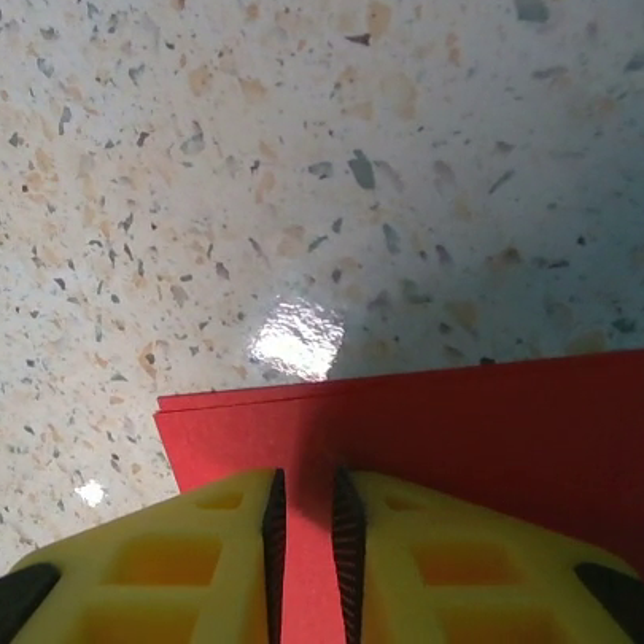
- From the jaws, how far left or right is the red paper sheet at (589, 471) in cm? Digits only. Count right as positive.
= +3.3
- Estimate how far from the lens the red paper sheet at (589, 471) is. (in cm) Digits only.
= 7.5
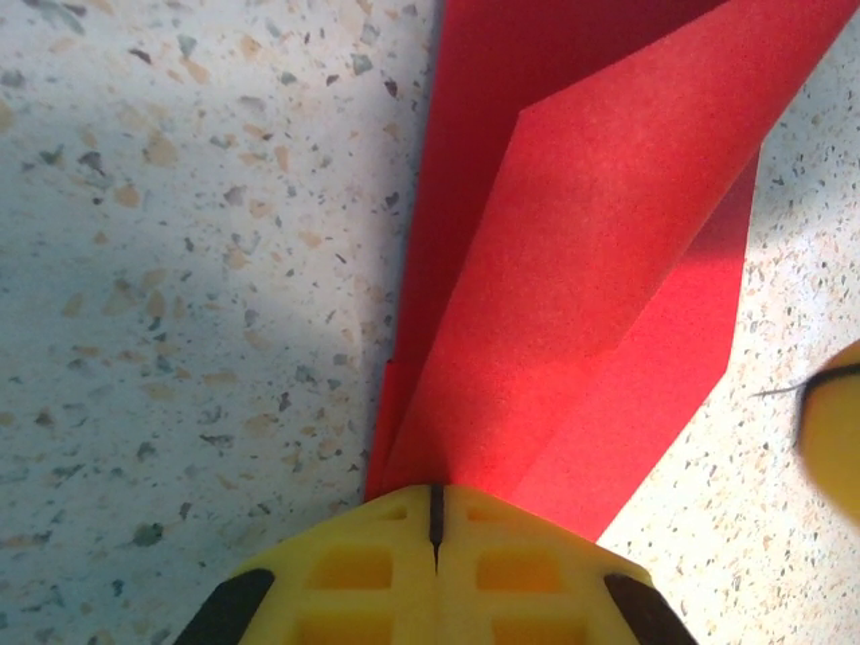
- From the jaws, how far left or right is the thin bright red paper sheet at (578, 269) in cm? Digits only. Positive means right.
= +2.1
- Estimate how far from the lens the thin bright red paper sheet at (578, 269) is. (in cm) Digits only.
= 7.8
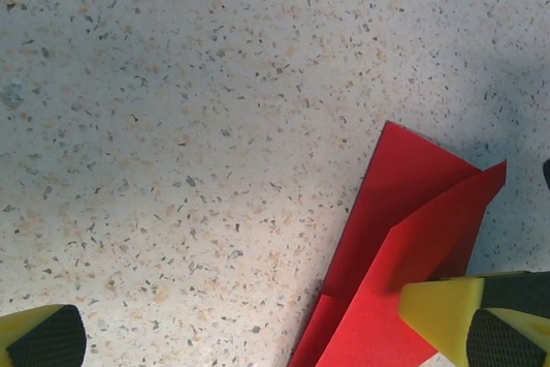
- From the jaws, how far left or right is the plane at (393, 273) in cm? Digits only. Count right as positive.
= +5.8
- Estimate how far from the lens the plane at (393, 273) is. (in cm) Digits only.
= 19.7
